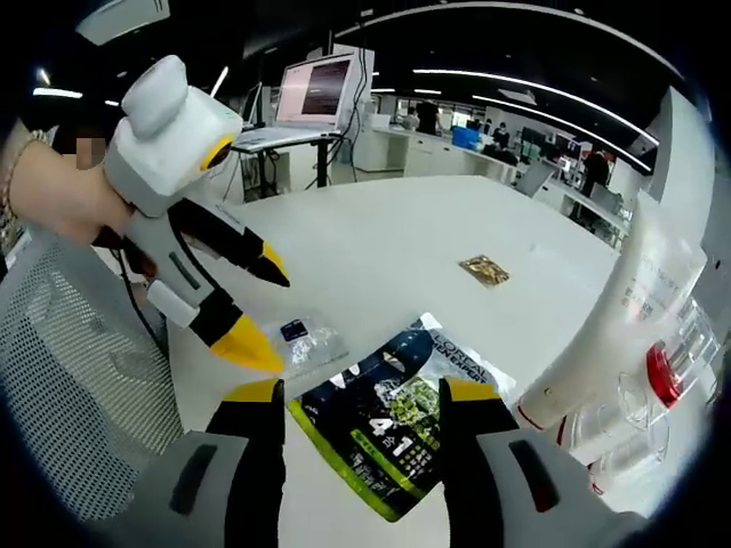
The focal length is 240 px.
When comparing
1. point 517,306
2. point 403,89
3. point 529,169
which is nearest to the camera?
point 517,306

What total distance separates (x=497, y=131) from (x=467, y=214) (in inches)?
210.70

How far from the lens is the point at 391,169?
3616 mm

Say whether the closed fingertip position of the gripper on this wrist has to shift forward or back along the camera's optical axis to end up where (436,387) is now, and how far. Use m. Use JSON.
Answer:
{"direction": "forward", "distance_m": 0.046}

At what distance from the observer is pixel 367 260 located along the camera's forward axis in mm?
319

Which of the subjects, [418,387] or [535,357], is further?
[535,357]

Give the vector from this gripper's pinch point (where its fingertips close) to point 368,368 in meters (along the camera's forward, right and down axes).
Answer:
(0.060, -0.006, 0.021)

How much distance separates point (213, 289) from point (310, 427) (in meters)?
0.114

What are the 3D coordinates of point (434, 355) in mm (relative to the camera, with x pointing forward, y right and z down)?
(199, 64, 71)

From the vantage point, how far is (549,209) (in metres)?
0.728

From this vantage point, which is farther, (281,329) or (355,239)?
(355,239)

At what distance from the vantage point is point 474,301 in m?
0.267

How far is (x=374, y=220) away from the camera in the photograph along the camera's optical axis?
42.3cm

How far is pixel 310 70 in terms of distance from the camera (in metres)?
0.530

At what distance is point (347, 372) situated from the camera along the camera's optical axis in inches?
7.22

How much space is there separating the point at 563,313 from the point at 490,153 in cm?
249.0

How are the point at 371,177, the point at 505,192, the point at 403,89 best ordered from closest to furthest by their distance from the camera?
the point at 505,192 < the point at 371,177 < the point at 403,89

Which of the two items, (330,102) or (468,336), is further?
(330,102)

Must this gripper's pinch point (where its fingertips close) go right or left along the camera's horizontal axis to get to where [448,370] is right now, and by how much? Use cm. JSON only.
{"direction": "right", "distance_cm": 6.3}

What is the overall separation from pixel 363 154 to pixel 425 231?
3433 millimetres

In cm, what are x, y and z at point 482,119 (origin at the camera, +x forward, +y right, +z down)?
(409.0, 269.8, -348.3)

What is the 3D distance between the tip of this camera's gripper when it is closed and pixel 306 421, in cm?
7.4

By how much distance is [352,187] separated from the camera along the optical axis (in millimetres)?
574

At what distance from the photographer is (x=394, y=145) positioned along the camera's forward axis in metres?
3.378

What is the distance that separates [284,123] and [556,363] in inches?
34.13

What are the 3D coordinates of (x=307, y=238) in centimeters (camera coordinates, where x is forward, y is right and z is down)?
(35.7, -8.1, -5.6)

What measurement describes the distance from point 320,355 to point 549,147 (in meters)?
5.611
